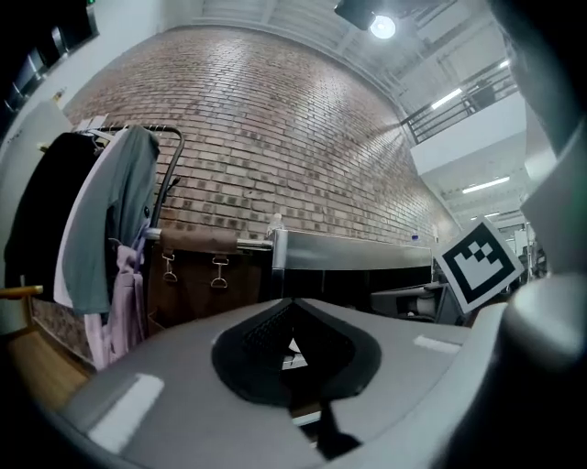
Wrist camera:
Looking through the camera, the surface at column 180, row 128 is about 60.0 cm away.
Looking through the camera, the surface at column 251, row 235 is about 70.4 cm away.
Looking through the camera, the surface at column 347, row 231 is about 96.1 cm away.
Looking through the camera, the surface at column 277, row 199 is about 79.0 cm away.
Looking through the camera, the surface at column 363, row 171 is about 116.8 cm away.
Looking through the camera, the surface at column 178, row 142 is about 59.3 cm away.
